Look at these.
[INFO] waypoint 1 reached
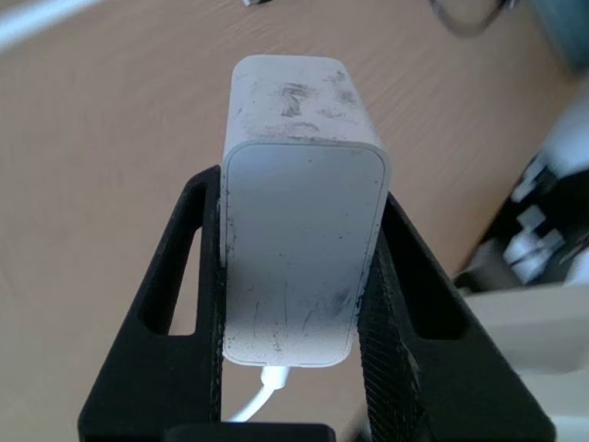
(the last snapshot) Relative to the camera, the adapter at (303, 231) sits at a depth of 0.097 m.
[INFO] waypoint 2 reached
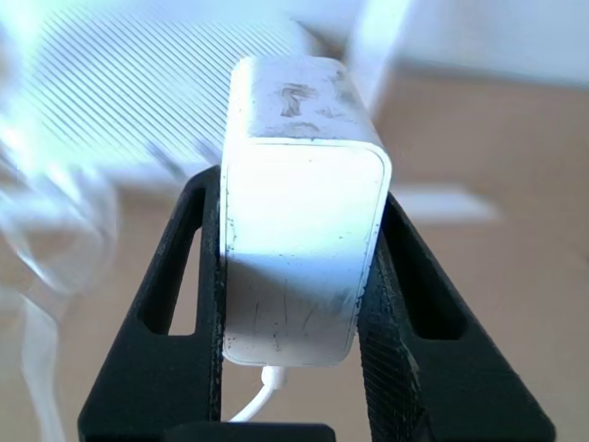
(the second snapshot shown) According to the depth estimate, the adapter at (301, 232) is 0.096 m from the camera.
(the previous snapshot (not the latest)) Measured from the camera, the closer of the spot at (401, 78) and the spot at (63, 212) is the spot at (63, 212).
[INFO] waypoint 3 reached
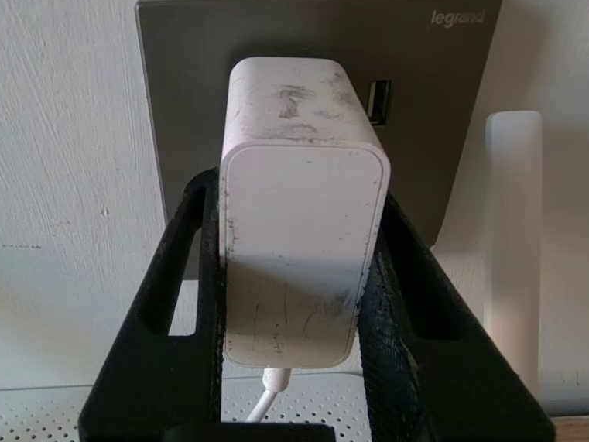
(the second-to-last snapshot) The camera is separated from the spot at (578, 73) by 0.550 m.
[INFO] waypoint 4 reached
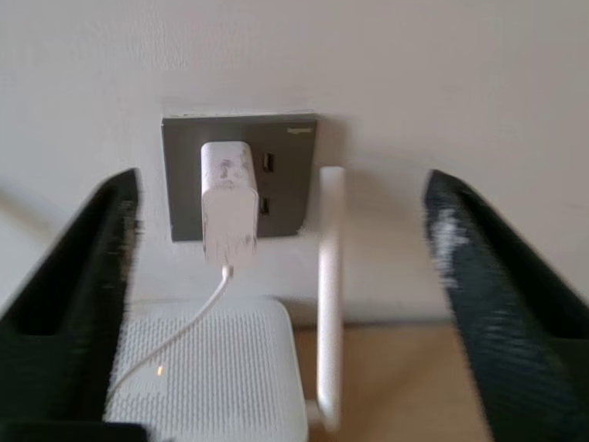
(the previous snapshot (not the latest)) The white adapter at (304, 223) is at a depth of 0.095 m.
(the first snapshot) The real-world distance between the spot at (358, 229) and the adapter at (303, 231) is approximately 0.010 m.
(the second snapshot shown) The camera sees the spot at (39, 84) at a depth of 0.296 m.
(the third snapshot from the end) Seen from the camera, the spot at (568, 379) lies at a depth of 0.408 m.
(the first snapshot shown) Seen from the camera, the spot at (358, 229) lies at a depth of 0.097 m.
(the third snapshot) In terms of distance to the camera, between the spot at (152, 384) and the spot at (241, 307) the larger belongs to the spot at (241, 307).
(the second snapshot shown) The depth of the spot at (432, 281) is 0.095 m.
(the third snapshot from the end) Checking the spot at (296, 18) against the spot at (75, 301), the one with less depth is the spot at (75, 301).
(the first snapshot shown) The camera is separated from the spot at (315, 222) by 0.096 m.
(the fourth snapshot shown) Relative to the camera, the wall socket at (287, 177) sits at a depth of 0.304 m.
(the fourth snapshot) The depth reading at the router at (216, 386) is 0.350 m.
